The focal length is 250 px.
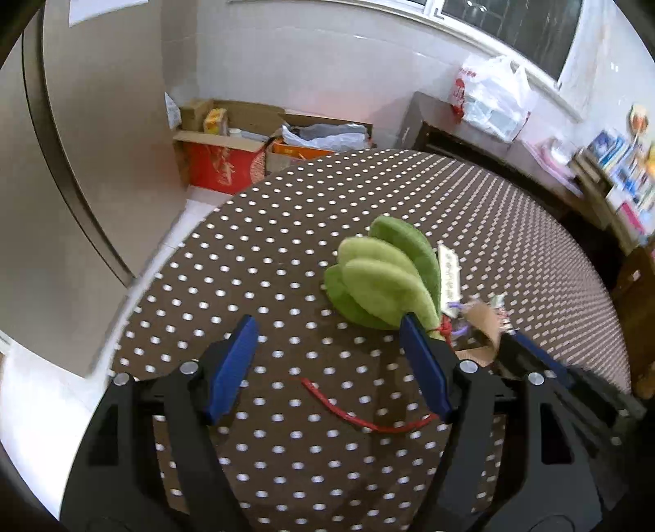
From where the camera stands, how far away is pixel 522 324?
0.497 feet

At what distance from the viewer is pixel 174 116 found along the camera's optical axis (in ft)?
2.81

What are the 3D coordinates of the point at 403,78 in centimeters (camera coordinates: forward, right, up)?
(77.8, 28.8, 67.7)

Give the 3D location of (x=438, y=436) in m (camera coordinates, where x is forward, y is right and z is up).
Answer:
(0.100, 0.059, -0.099)

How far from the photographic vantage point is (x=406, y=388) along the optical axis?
11.6cm

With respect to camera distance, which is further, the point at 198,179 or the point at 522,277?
the point at 198,179

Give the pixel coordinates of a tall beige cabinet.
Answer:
[62,184]

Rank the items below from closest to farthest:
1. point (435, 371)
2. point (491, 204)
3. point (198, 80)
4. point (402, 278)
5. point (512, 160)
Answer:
point (435, 371), point (402, 278), point (491, 204), point (512, 160), point (198, 80)

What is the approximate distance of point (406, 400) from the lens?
112mm

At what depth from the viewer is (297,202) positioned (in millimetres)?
184

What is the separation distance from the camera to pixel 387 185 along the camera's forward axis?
0.22m

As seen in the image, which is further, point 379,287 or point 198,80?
point 198,80

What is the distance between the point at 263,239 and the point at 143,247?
3.037 ft

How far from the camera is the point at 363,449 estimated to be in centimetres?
9.3

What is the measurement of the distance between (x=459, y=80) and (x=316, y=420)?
1.01 m

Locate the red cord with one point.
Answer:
[354, 419]

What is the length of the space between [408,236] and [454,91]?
95.2 cm

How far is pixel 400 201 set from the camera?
0.21m

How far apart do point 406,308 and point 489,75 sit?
87.0cm
